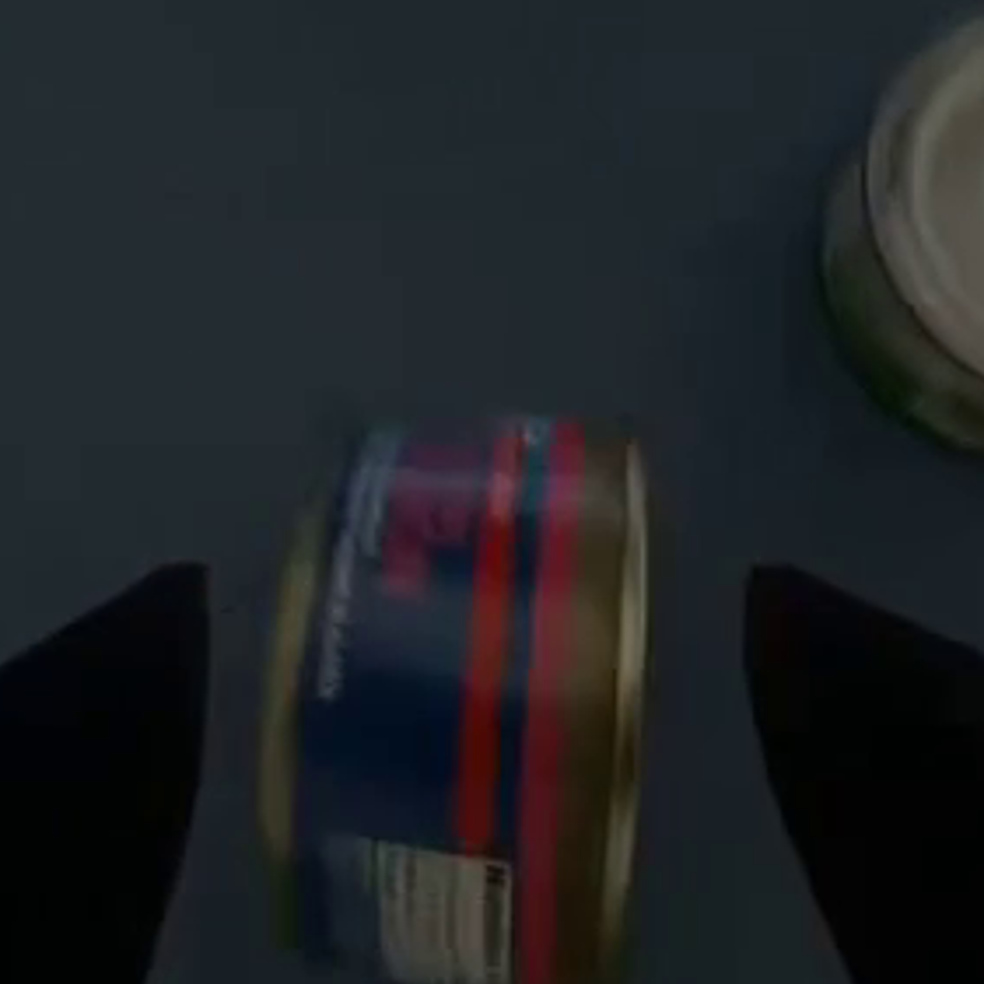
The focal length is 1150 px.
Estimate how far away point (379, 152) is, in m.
0.250
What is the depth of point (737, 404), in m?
0.225
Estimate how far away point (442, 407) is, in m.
0.230
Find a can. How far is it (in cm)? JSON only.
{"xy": [449, 747], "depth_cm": 13.0}
